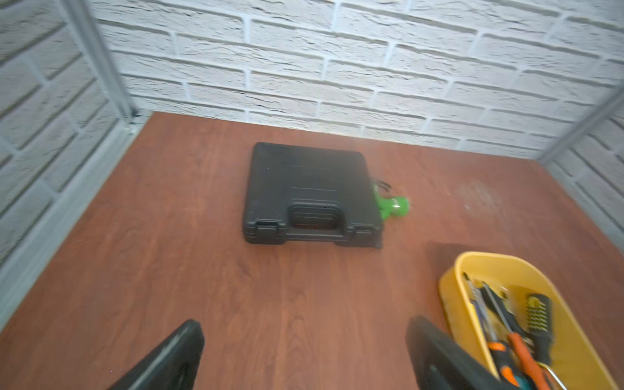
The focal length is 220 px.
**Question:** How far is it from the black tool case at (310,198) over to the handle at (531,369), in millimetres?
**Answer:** 382 millimetres

